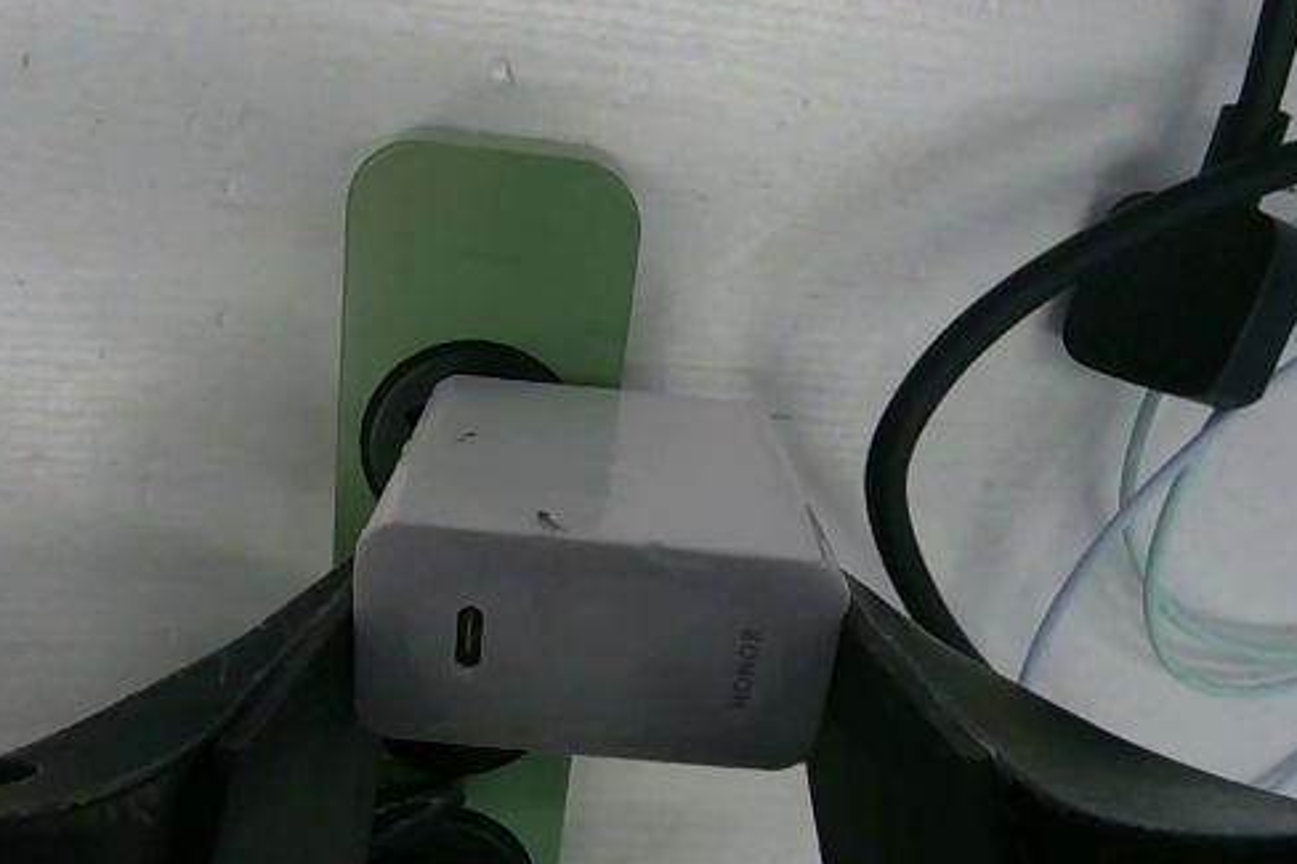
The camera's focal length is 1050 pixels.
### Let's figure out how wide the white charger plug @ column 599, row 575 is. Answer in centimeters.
5.4

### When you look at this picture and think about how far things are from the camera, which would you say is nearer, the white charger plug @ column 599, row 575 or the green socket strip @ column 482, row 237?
white charger plug

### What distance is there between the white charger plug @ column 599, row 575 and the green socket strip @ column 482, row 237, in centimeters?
6.8

